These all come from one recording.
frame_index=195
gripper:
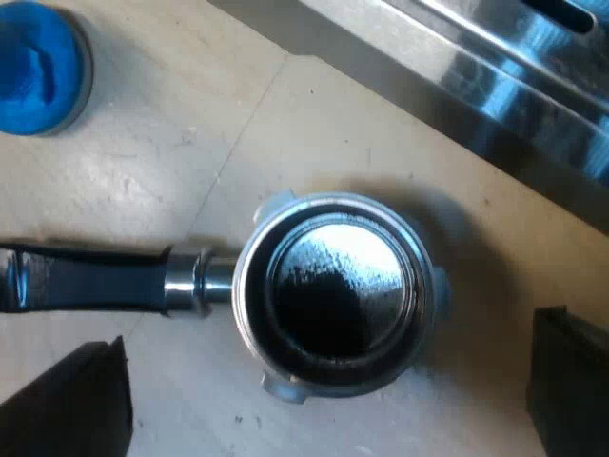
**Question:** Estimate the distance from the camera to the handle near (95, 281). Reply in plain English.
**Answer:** Approximately 7.9 inches.

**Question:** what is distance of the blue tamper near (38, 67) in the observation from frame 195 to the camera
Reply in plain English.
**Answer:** The camera is 8.2 inches from the blue tamper near (38, 67) in the observation from frame 195.

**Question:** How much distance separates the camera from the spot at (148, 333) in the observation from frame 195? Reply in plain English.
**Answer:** It's 8.8 inches away.

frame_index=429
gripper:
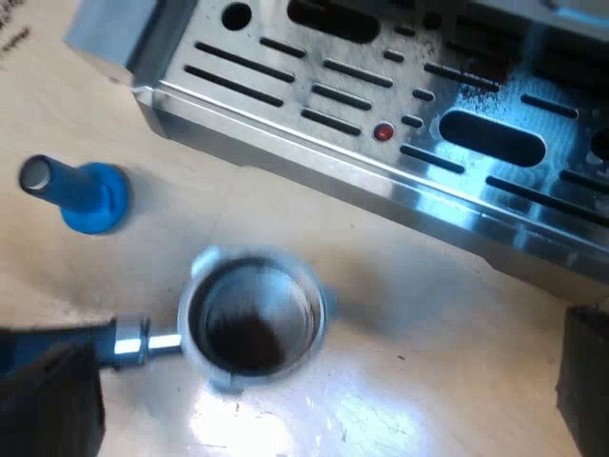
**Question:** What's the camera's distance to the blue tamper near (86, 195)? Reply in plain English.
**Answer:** It's 14.9 inches away.

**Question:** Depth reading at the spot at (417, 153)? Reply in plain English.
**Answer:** 12.6 inches or so.

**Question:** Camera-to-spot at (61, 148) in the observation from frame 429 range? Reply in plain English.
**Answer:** The camera is 16.8 inches from the spot at (61, 148) in the observation from frame 429.

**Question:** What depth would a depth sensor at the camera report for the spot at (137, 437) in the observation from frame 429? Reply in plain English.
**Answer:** I'd say 15.0 inches.

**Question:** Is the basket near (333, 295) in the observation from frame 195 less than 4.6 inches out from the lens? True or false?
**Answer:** false

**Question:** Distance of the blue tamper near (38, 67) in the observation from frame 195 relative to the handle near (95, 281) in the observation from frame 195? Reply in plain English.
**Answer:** Straight line: 3.1 inches.

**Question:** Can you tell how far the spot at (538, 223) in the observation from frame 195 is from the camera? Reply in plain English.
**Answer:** About 7.5 inches from the camera.

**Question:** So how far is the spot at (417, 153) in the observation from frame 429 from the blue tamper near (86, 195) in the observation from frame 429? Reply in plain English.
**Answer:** They're about 8.4 inches apart.

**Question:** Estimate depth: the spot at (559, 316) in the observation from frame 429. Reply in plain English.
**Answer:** The spot at (559, 316) in the observation from frame 429 sits about 13.5 inches away.

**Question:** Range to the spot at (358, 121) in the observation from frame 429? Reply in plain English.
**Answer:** 13.0 inches or so.

